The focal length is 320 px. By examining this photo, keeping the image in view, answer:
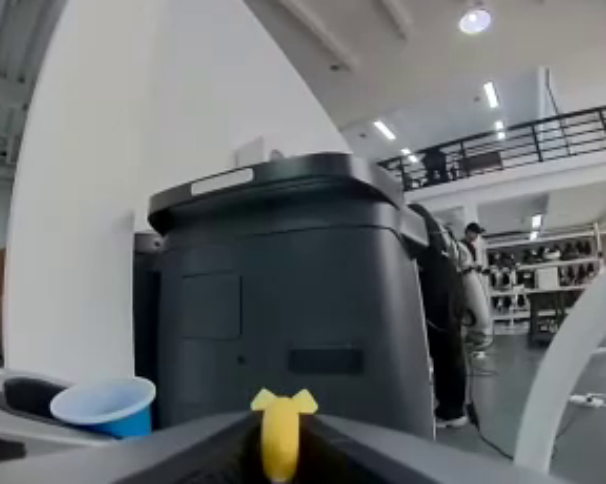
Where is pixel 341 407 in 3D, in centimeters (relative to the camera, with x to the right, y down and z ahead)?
(6.1, 25.1, 44.7)

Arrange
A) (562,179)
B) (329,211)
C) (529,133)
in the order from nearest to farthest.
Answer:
(329,211)
(562,179)
(529,133)

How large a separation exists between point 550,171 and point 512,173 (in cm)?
62.2

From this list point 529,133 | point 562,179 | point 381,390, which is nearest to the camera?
point 381,390

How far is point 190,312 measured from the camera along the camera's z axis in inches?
22.55

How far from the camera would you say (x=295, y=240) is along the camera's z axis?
520 millimetres

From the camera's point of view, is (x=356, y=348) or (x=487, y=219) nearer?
(x=356, y=348)

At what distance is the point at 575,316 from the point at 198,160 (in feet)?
6.637

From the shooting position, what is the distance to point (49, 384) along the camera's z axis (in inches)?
7.70

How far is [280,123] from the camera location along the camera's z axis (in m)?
2.654

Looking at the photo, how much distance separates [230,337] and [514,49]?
6.380 m

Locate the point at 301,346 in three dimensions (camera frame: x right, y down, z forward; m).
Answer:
(-0.001, 0.163, 0.482)

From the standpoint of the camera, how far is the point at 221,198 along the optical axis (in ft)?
1.769

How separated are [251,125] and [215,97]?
35.6 cm

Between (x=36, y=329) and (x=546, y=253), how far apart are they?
6021 mm

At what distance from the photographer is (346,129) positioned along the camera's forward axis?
6468 mm

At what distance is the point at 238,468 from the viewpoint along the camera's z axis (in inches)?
3.11

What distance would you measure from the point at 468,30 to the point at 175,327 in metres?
6.079

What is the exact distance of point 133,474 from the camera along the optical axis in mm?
53

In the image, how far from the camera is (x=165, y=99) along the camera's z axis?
173.4 centimetres

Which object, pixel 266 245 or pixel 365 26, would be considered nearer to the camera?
pixel 266 245

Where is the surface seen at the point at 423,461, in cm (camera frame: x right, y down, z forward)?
(2.9, 5.2, 6.4)

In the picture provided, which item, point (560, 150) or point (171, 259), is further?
point (560, 150)
